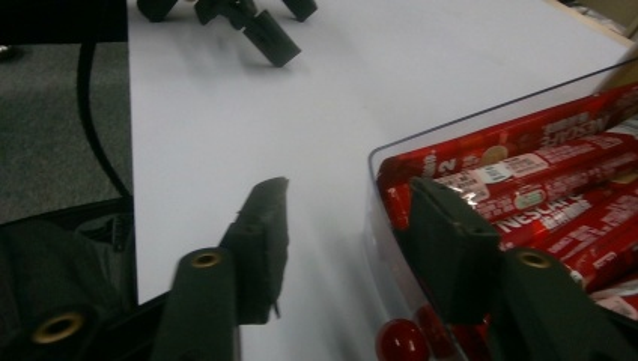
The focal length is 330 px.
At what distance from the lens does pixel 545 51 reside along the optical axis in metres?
0.330

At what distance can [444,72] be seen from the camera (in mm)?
284

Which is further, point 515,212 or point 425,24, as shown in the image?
point 425,24

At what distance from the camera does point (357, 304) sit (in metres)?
0.147

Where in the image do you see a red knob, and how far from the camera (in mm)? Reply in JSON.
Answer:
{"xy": [399, 340], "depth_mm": 102}

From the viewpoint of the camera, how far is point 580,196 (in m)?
0.131

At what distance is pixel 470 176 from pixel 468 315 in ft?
0.218

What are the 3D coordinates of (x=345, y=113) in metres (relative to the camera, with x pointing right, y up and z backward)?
(0.019, 0.048, -0.234)

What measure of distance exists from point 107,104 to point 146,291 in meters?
1.105

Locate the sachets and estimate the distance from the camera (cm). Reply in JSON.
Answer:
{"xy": [542, 173], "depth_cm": 12.8}

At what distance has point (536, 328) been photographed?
0.174ft

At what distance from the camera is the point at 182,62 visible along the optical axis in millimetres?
254

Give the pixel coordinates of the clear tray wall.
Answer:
(452,125)

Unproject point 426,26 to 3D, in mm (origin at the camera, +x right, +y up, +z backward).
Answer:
(113, 161, -340)

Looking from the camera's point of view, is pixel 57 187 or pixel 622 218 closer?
pixel 622 218

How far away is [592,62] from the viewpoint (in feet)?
1.066

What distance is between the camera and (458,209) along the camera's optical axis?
0.078 metres

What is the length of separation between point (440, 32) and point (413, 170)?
0.272 meters

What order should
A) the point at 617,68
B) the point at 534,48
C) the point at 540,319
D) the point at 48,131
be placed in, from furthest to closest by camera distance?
the point at 48,131 > the point at 534,48 > the point at 617,68 > the point at 540,319

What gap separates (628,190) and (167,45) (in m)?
0.303
